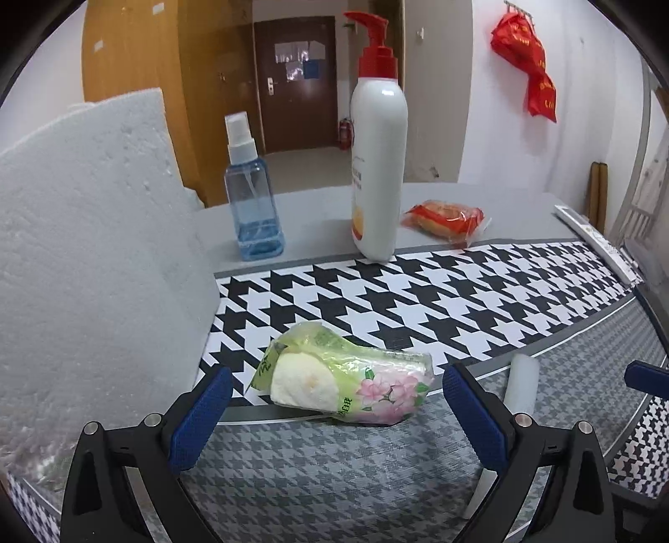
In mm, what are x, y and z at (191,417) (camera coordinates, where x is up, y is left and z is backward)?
(-43, 49, -70)

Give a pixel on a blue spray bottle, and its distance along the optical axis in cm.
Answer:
(253, 201), 19.2 cm

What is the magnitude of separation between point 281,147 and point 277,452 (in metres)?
3.771

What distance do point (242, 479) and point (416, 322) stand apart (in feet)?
0.482

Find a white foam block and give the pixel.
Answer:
[84,251]

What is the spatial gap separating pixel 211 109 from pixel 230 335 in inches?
61.51

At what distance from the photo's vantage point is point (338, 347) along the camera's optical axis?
124 mm

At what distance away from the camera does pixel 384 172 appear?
0.531 feet

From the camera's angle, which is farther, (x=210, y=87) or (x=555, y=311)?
(x=210, y=87)

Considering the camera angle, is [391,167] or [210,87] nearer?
[391,167]

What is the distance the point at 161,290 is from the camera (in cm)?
11.2

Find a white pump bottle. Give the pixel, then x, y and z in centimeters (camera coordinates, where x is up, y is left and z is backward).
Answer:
(379, 167), at (8.4, -2.9, -16.0)

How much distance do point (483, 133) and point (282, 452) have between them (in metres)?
1.405

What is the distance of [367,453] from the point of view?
11.2cm

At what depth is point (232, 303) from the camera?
0.188 meters

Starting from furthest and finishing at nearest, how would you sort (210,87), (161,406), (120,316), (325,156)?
1. (325,156)
2. (210,87)
3. (161,406)
4. (120,316)

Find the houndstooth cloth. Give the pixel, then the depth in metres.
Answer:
(460, 293), 0.189 metres

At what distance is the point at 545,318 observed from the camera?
0.164 meters

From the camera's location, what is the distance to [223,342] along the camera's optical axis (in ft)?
0.534

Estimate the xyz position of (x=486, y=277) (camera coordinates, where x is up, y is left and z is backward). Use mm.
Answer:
(12, -134, -202)

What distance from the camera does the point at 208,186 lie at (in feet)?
3.727
